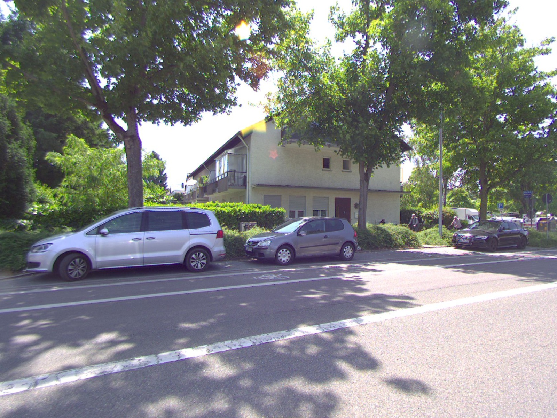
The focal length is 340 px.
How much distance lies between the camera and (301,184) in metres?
22.3

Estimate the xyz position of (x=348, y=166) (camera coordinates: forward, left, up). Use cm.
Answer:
(2500, -511, 299)

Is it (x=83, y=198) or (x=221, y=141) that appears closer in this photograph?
(x=83, y=198)

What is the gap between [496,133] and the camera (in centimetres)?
1828

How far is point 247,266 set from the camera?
9902 mm

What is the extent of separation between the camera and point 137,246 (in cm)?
858

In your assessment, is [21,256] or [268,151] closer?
[21,256]

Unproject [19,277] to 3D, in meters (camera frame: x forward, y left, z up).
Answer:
(7.99, 5.98, -1.53)

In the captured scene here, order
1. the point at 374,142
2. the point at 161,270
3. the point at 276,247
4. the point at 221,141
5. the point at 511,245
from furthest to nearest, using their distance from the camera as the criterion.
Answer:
the point at 221,141
the point at 511,245
the point at 374,142
the point at 276,247
the point at 161,270

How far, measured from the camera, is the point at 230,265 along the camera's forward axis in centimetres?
988

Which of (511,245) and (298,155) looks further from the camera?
(298,155)

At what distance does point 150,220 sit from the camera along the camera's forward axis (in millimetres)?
8762

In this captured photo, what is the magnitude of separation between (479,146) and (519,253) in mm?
8181

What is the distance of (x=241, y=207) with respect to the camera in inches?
679

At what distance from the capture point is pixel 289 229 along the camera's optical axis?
435 inches

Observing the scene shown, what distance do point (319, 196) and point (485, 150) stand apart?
1032 centimetres

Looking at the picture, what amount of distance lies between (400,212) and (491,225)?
850cm

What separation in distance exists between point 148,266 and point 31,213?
678 cm

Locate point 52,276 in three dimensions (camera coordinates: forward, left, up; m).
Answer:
(8.16, 5.34, -1.53)

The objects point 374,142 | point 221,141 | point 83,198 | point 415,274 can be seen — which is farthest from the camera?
point 221,141

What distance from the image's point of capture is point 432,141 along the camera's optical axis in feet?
69.6

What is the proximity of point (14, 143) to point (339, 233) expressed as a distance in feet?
40.2

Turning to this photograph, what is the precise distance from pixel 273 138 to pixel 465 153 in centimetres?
1192
